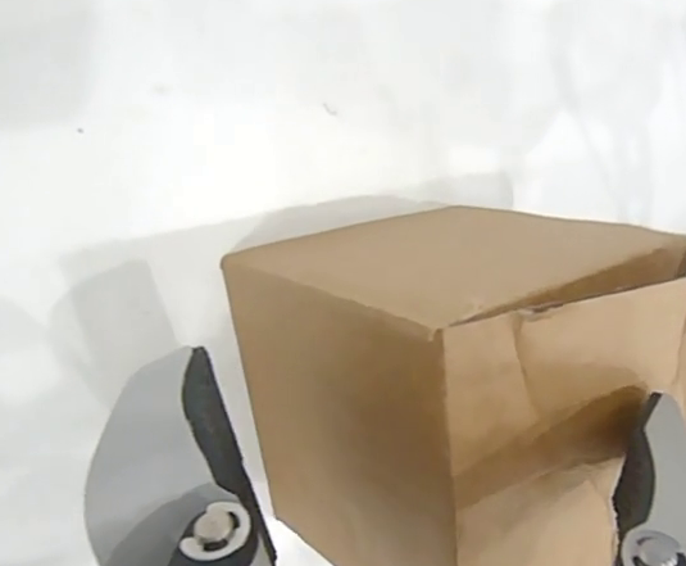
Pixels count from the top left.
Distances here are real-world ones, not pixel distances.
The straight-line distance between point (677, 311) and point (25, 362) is 13.6 cm.
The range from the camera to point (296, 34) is 16.0 cm.
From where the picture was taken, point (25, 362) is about 13.8 cm away.
